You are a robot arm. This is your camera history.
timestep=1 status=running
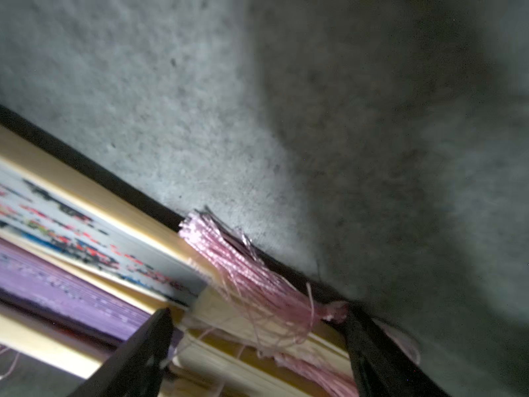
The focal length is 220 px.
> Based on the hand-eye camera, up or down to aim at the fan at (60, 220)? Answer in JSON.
{"estimate": "up"}
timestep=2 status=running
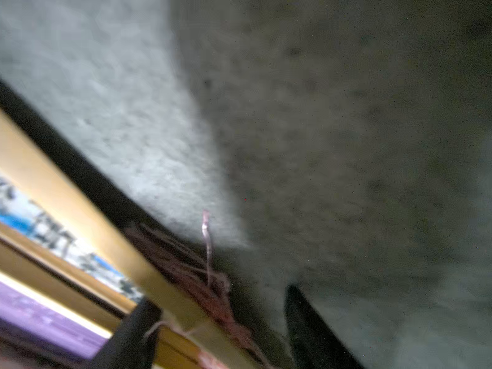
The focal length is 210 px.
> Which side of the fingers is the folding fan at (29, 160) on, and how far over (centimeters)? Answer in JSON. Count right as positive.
{"right_cm": -5.2}
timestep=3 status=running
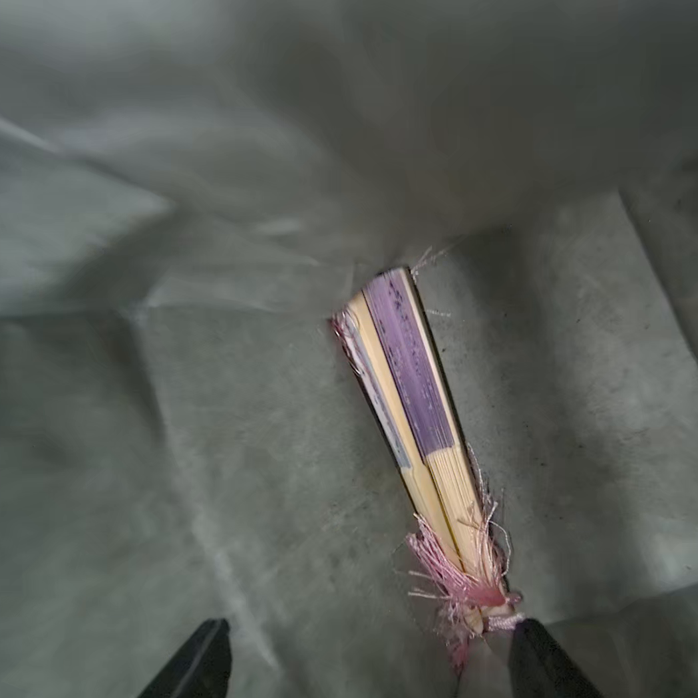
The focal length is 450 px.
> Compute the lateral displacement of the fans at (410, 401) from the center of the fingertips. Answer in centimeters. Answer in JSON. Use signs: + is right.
{"right_cm": 2.0}
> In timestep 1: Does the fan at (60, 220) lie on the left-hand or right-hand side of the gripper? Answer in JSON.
{"estimate": "left"}
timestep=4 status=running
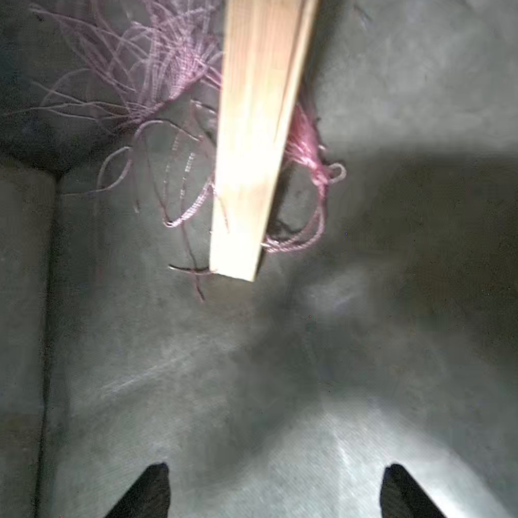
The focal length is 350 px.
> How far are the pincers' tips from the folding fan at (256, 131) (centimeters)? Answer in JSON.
{"estimate_cm": 11.6}
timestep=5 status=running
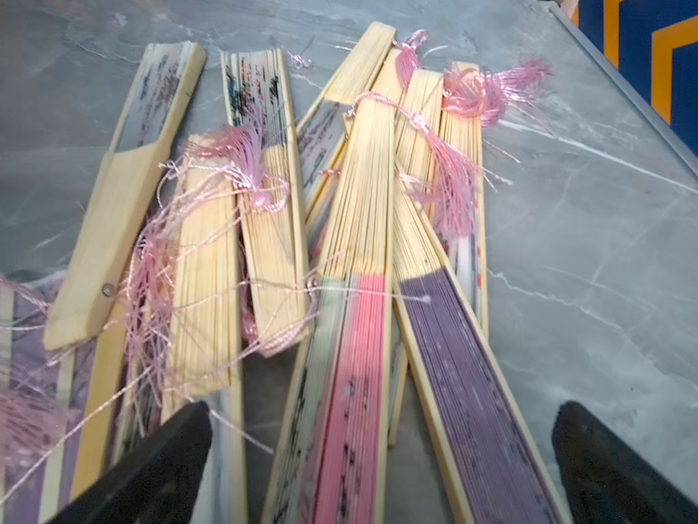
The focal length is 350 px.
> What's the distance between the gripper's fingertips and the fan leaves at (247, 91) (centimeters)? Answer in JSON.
{"estimate_cm": 20.5}
